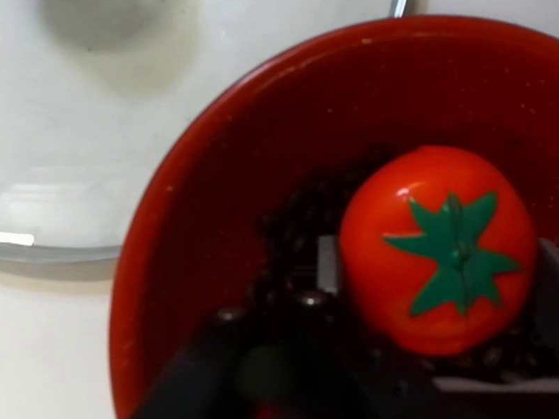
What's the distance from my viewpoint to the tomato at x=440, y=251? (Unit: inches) 5.3 in
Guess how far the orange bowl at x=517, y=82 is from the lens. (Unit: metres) 0.130 m
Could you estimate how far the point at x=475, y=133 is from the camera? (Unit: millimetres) 151 mm
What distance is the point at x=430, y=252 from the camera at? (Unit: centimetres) 13.4 cm
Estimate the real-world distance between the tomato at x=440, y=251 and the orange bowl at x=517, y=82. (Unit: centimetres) 4.9 cm
